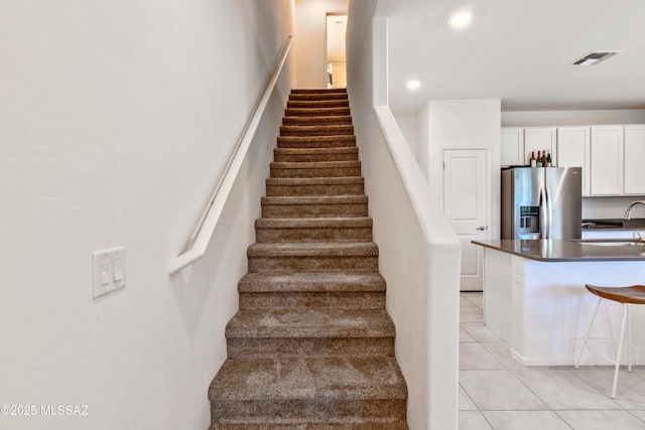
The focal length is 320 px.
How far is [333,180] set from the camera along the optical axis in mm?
3041

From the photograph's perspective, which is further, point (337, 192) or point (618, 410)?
point (337, 192)

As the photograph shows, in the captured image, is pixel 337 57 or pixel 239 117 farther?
pixel 337 57

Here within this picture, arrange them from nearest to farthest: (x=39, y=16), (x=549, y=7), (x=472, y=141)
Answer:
(x=39, y=16), (x=549, y=7), (x=472, y=141)

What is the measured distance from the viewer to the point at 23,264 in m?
0.63

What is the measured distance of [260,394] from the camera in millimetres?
1518

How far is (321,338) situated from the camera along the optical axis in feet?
5.89

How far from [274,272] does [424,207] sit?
4.32ft

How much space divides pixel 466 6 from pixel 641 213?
15.1 ft

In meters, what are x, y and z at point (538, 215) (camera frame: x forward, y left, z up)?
(4.14, -2.80, 0.00)

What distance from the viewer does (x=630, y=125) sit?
4539 mm

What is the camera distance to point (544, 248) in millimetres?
2779

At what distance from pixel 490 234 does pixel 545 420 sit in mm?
2987

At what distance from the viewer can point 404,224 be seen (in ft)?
5.20

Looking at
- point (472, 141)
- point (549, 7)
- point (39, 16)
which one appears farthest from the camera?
point (472, 141)

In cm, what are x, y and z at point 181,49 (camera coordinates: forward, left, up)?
(127, 56, 66)

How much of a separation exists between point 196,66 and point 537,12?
252 centimetres

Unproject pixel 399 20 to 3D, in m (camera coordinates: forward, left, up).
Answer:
(2.51, -0.61, 1.53)

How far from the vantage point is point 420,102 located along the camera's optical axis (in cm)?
460

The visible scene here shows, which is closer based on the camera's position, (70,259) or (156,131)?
(70,259)

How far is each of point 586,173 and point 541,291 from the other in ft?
10.2

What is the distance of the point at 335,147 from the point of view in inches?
146

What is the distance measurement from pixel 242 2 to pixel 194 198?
167 centimetres
